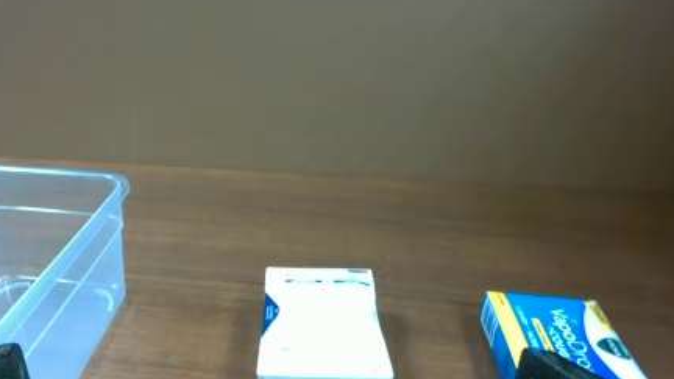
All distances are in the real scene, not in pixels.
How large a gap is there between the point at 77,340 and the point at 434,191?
419mm

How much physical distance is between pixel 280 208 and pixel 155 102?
197 mm

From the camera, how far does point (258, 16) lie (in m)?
0.533

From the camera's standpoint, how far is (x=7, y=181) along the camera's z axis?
0.353m

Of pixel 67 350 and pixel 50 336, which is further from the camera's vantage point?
pixel 67 350

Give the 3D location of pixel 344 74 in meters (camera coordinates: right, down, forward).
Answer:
(0.006, -0.128, 0.565)

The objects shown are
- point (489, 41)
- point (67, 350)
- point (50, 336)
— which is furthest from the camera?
point (489, 41)

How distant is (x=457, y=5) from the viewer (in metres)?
0.536

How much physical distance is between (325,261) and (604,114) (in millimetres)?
369

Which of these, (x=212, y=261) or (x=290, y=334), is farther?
(x=212, y=261)

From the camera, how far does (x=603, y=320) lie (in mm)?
364

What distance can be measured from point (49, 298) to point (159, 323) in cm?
11.5

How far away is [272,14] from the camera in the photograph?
0.533m

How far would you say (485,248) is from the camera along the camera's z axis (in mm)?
500

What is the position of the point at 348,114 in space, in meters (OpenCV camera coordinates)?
(0.012, -0.086, 0.588)

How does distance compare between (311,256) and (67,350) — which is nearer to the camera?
(67,350)

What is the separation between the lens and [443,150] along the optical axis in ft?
2.008

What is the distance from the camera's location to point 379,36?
548mm

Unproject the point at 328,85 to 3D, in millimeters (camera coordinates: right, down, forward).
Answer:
(-11, -118, 571)

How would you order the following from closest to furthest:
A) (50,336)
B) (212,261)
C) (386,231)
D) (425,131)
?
(50,336) → (212,261) → (386,231) → (425,131)

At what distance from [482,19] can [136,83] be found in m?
0.387

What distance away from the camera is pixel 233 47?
54.7 centimetres

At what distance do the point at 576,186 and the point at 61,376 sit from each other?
1.912ft
